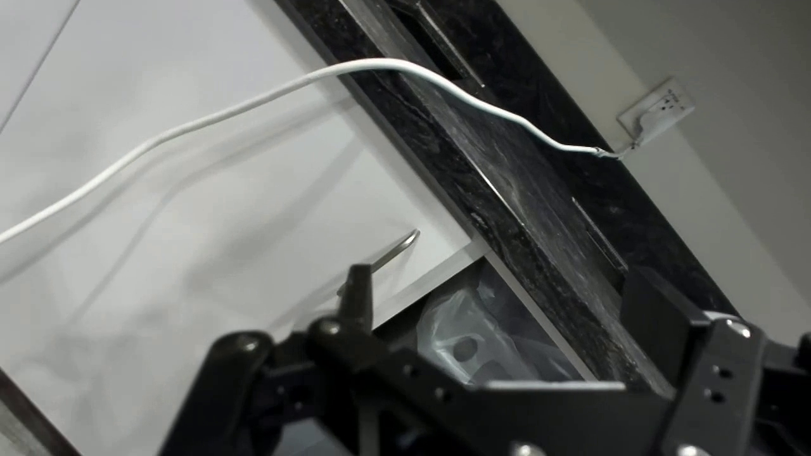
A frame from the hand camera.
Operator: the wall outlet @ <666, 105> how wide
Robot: 8cm
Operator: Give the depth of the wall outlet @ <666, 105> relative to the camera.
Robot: 91cm
